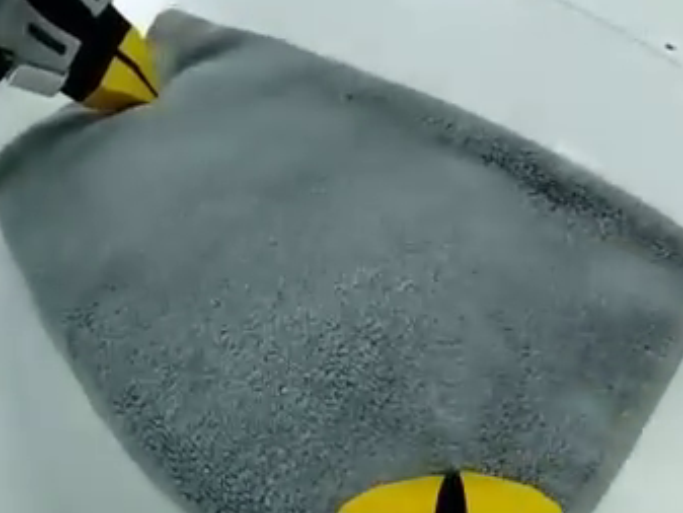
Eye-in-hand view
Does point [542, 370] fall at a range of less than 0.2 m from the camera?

yes

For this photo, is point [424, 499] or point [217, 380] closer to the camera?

point [424, 499]

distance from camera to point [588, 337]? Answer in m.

0.119 m

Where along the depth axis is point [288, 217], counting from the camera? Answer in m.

0.159 m

